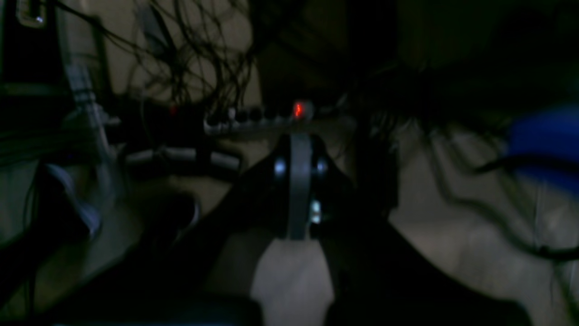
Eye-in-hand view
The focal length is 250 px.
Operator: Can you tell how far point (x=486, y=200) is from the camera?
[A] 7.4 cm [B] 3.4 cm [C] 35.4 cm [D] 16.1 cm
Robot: C
